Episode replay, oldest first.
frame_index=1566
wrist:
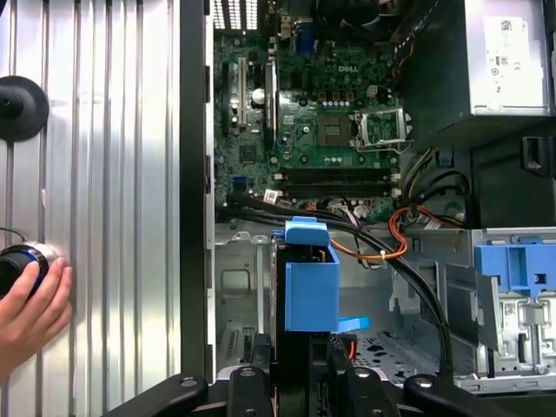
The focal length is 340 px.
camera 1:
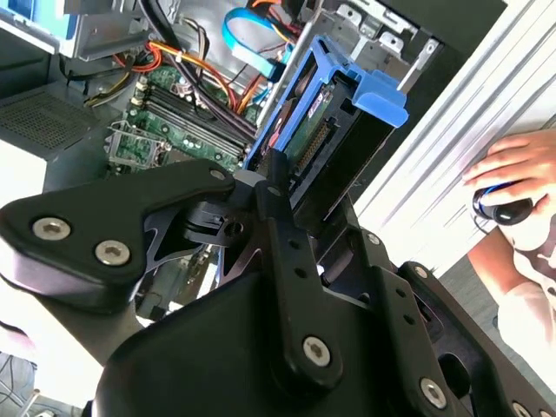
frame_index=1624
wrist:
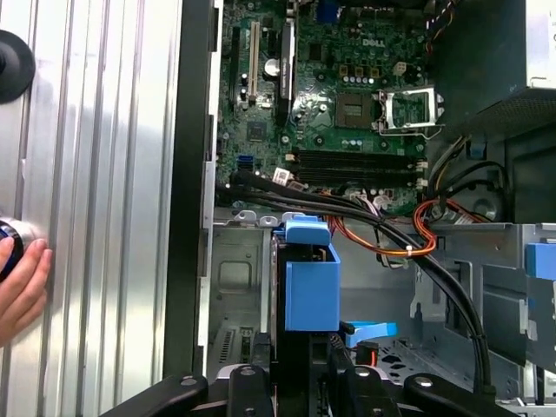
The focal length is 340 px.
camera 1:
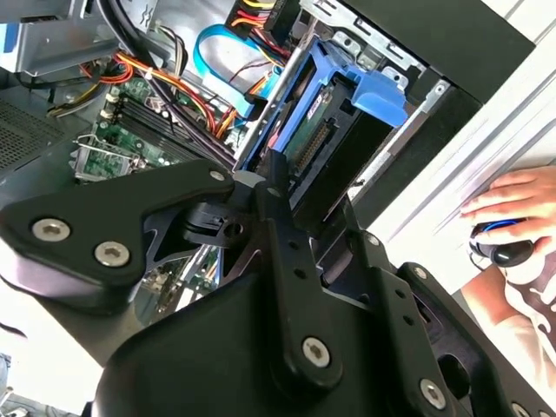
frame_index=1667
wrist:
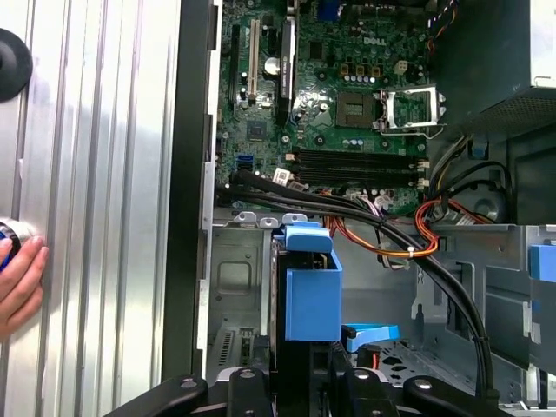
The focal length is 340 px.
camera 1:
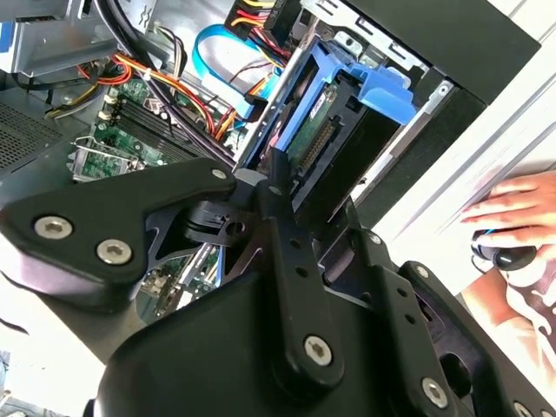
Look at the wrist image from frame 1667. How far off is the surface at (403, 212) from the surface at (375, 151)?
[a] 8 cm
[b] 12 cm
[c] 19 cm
a
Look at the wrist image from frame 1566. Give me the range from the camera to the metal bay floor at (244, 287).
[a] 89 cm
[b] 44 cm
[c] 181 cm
b
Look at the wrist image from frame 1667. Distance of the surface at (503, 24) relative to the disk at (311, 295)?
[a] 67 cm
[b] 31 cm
b
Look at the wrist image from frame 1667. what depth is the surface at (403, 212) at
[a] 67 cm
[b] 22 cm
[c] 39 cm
c
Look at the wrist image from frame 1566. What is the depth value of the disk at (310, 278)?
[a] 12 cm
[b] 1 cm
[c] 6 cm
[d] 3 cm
a
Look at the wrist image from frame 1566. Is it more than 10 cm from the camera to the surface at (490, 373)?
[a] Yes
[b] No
a
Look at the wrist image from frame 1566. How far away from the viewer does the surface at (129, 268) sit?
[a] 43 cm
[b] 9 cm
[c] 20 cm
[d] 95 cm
a
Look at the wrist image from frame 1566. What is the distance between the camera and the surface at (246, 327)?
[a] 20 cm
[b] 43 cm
b
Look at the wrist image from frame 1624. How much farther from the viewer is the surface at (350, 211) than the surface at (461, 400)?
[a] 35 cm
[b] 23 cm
b
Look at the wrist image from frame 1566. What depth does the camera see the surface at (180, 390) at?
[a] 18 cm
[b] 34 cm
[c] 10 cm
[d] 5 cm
c
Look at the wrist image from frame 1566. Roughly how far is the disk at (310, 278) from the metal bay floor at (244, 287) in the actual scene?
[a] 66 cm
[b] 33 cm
b
